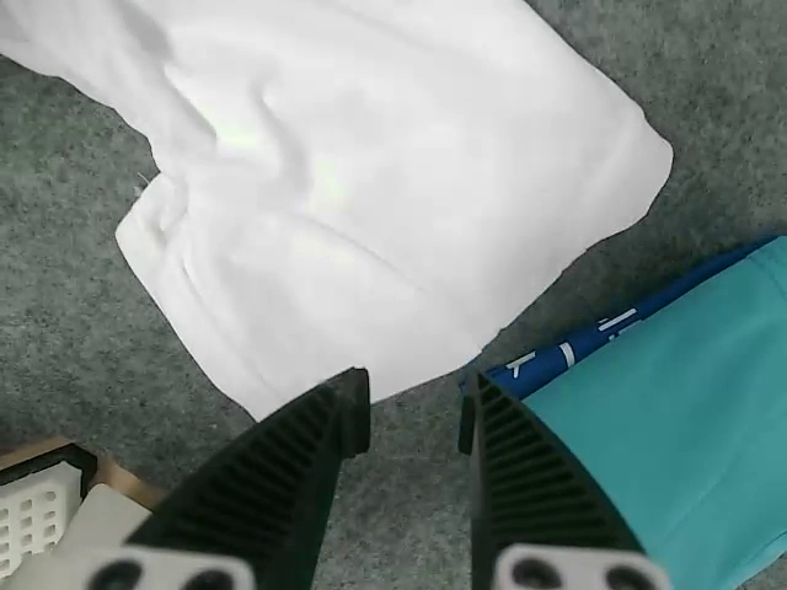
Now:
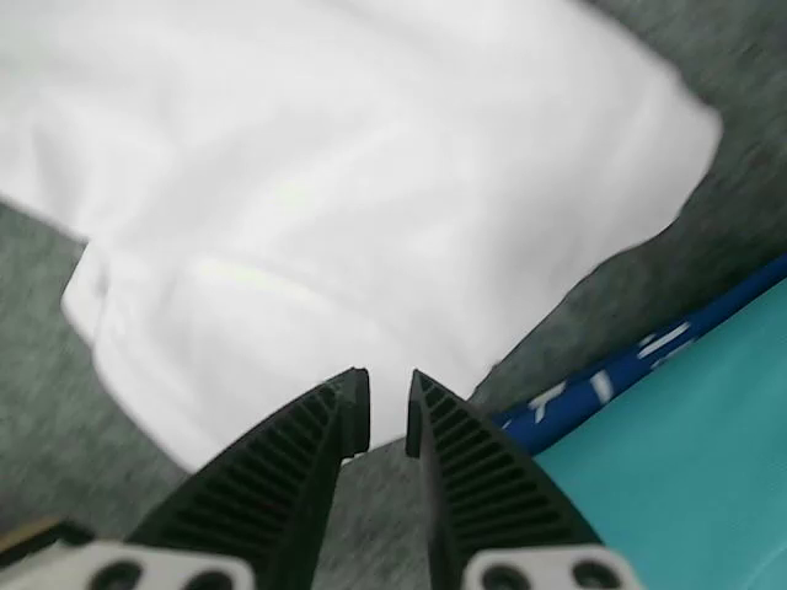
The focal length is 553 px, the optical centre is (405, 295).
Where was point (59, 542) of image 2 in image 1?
[64, 464]
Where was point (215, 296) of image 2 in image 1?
[255, 244]
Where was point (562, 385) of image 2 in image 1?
[534, 352]
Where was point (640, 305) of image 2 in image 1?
[599, 293]
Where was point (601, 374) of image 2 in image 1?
[565, 344]
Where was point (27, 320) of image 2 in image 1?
[80, 245]
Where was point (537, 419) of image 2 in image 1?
[514, 376]
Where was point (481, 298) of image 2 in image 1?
[476, 272]
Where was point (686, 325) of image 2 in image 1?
[634, 310]
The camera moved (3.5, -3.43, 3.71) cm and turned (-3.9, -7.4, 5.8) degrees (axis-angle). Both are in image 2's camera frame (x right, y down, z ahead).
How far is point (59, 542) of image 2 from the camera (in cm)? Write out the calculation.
Same point in image 1: (64, 464)
Lens distortion: small
Without the rotation = (64, 464) rotated by (3.9, 7.4, -5.8) degrees = (176, 441)
Shift in x = 176 - 59 = 117 px
Pixels from centre = 176 - 405 = -229 px
Depth = (focal length · move right - pixels from centre · move ahead) / shift = (553 · 3.5 - (-229) · 3.71) / 117 = (1935.5 - (-849.59)) / 117 = 2785.09 / 117 = 23.8 cm
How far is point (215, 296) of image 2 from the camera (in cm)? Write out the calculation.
Same point in image 1: (255, 244)
Lens distortion: small
Without the rotation = (255, 244) rotated by (3.9, 7.4, -5.8) degrees = (322, 219)
Shift in x = 322 - 215 = 107 px
Pixels from centre = 322 - 405 = -83 px
Depth = (focal length · move right - pixels from centre · move ahead) / shift = (553 · 3.5 - (-83) · 3.71) / 107 = (1935.5 - (-307.93)) / 107 = 2243.43 / 107 = 21.0 cm
